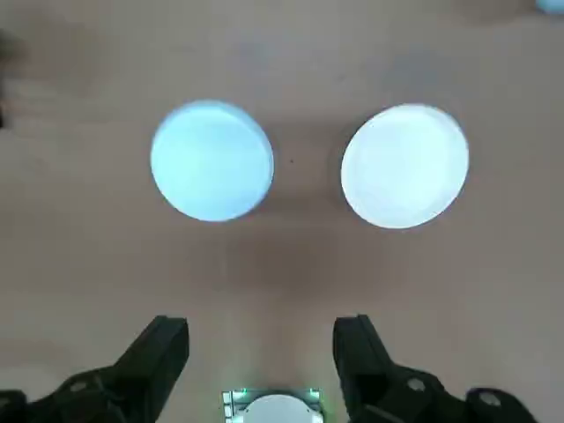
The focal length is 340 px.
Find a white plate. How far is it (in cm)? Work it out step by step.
Location: (404, 169)
Endpoints: (342, 166), (467, 166)
Size in the image = 467 - 342 = 125 px
Physical size: about 17.8 cm
Distance from the camera = focal length * physical size / size in the image = 340 * 17.8 / 125 = 48.4 cm
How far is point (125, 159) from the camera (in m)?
0.51
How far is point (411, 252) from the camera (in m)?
0.57
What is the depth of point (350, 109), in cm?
48.0
